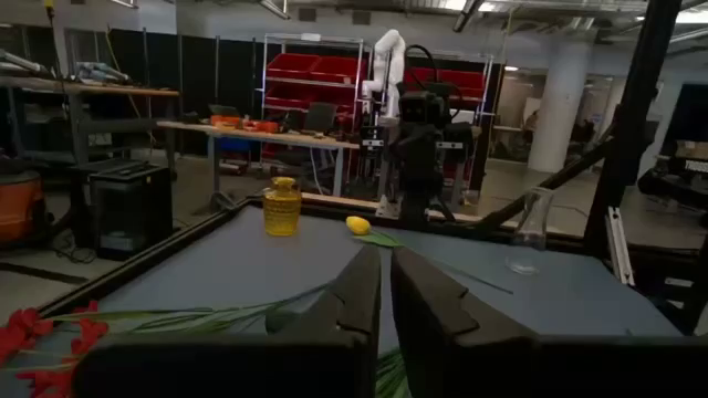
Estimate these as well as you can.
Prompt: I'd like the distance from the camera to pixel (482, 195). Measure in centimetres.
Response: 455.3 cm

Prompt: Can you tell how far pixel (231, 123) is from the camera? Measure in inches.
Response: 119.0 in

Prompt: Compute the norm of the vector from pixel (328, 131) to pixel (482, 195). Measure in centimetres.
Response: 227.4 cm

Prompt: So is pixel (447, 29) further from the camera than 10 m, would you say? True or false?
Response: False

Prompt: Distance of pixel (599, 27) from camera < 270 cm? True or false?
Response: False

